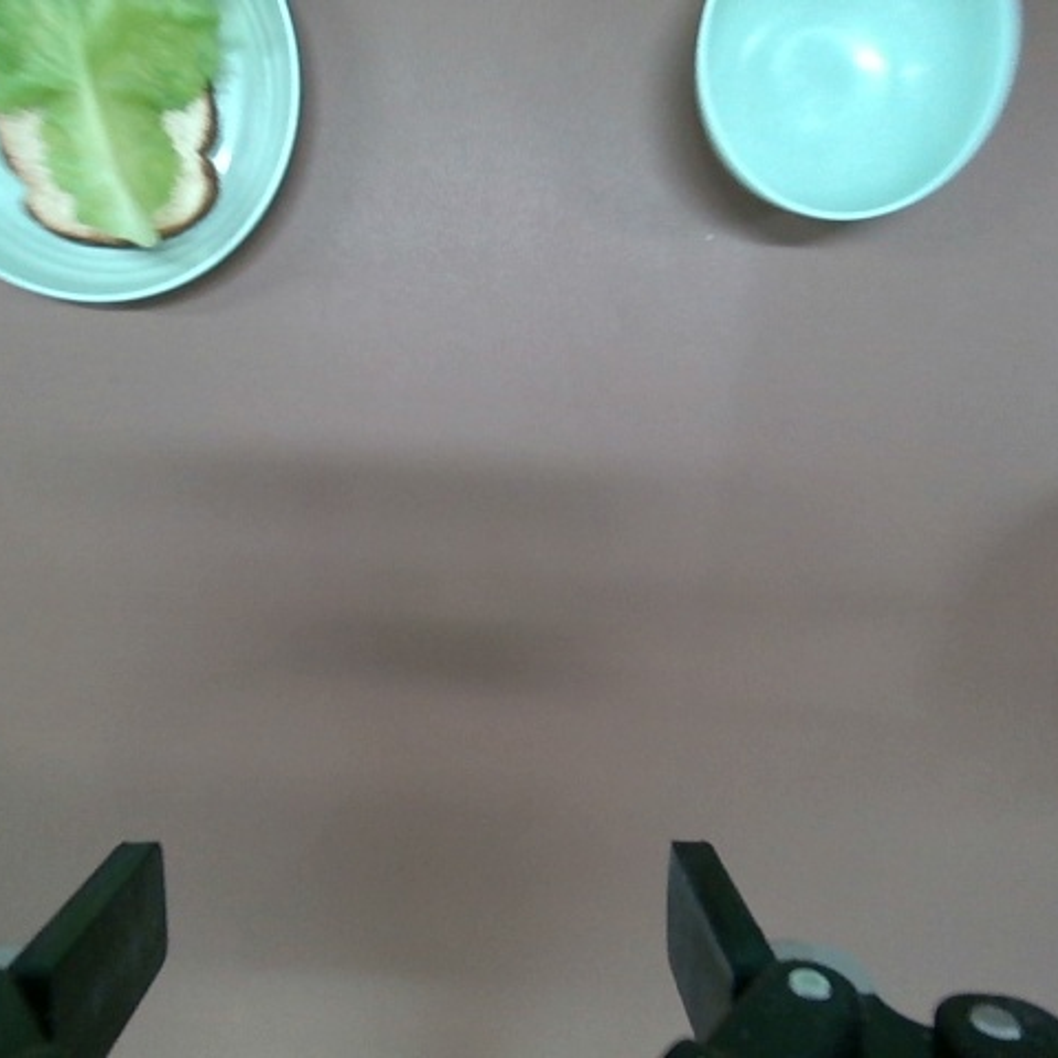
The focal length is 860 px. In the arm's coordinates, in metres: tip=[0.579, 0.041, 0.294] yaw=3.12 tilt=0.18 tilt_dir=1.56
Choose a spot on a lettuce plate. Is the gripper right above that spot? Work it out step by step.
Lettuce plate: at (258, 133)
Going straight down, the gripper lands at: (449, 505)
Gap right in the picture: about -0.084 m
Gap up in the picture: about 0.182 m
Picture right, in the arm's axes = (cos(yaw), sin(yaw)) = (cos(3.12), sin(3.12)) = (-1.000, 0.022)
Picture up, in the arm's axes = (-sin(yaw), cos(yaw)) = (-0.022, -1.000)
Move = gap right * picture right + gap up * picture up = -0.084 * (-1.000, 0.022) + 0.182 * (-0.022, -1.000) = (0.080, -0.184) m
Goal = tip + move = (0.579, 0.041) + (0.080, -0.184) = (0.659, -0.143) m
Length of the move = sqrt(0.080^2 + (-0.184)^2) = 0.201 m
Lined up (within 0.02 m)? 0.201 >= 0.02, so no
